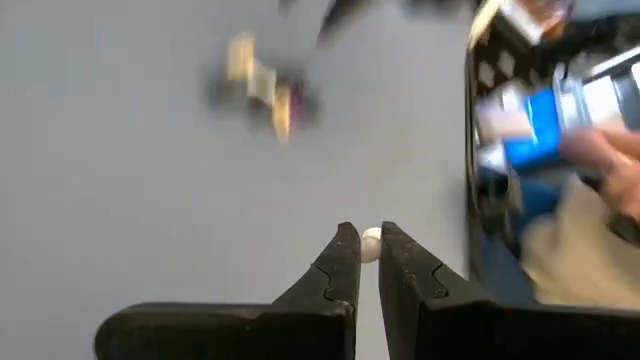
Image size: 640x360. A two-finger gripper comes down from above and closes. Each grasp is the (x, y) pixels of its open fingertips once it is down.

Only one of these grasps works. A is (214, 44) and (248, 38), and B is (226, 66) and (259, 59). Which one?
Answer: B

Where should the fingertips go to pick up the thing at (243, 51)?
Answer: [[223, 45], [262, 73]]

